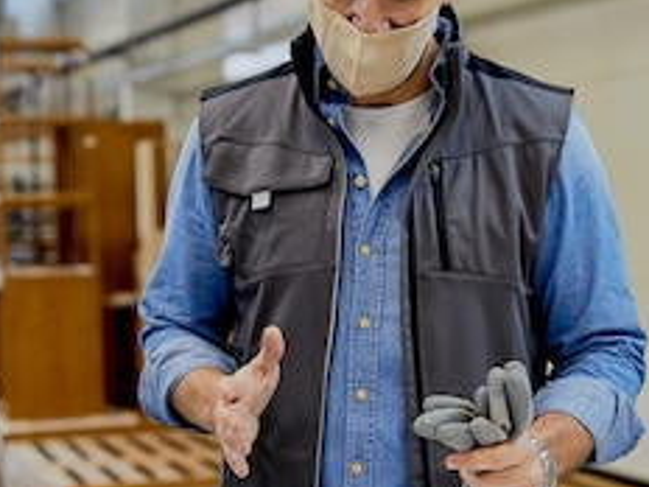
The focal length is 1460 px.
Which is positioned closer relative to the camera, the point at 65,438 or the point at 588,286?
the point at 588,286

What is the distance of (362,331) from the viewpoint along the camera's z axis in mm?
1891

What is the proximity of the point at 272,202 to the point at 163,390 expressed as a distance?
0.95ft

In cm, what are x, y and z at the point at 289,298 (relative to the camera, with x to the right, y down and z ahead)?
(-5, 7, 193)

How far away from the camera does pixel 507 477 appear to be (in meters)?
1.56

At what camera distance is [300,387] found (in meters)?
1.91

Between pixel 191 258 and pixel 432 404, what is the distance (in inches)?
23.5

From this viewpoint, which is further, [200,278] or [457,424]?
[200,278]

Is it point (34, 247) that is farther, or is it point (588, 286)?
point (34, 247)

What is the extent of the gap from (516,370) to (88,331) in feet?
21.7

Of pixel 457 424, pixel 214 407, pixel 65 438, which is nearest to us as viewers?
pixel 457 424

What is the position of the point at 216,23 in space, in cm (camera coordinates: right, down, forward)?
(-90, -181, 1226)

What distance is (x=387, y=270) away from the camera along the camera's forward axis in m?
1.91

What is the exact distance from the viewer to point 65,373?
7.87m

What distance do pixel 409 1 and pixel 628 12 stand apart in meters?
4.79

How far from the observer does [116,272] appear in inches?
337

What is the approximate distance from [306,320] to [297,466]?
0.63 feet

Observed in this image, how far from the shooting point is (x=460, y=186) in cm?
192

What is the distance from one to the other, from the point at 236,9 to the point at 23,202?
3945mm

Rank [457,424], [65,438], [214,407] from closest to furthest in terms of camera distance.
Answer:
[457,424] < [214,407] < [65,438]

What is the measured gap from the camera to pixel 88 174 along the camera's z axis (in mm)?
8438

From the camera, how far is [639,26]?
6.42m

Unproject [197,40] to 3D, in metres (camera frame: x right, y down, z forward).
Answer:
(-1.11, -1.75, 12.78)
